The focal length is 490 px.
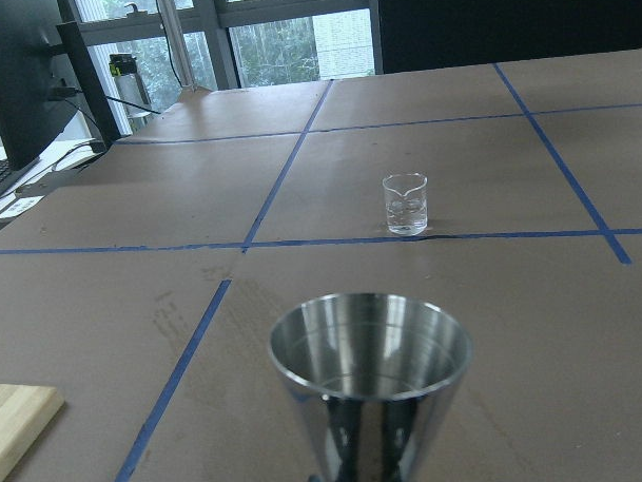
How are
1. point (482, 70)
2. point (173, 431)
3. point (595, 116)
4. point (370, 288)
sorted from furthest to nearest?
point (482, 70)
point (595, 116)
point (370, 288)
point (173, 431)

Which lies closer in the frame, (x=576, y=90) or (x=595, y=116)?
(x=595, y=116)

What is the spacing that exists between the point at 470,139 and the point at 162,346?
22.50 inches

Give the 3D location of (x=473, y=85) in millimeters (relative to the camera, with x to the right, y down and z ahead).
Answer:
(326, -331, 1041)

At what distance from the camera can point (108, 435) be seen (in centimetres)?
37.2

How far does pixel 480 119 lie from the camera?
2.808 feet

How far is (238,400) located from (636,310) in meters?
0.335

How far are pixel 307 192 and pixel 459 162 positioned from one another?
0.225 metres

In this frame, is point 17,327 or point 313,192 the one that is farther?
point 313,192

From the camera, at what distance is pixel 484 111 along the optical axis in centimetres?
89.2

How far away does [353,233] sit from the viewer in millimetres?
581

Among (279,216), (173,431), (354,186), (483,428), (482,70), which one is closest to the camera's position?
(483,428)

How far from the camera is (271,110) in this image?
109.2 centimetres

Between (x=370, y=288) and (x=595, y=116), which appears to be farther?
(x=595, y=116)

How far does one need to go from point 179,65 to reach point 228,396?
3.544 ft

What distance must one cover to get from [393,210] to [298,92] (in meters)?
0.734

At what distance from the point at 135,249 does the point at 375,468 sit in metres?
0.504

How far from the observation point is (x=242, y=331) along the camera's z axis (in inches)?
17.88

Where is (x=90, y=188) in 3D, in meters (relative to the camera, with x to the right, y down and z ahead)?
(-0.385, -0.088, 0.823)

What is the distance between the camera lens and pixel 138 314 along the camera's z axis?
19.68 inches

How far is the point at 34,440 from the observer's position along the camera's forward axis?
14.75 inches

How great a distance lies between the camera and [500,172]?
2.181 ft

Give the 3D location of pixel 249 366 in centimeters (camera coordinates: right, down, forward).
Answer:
(-6.0, 10.6, 41.4)
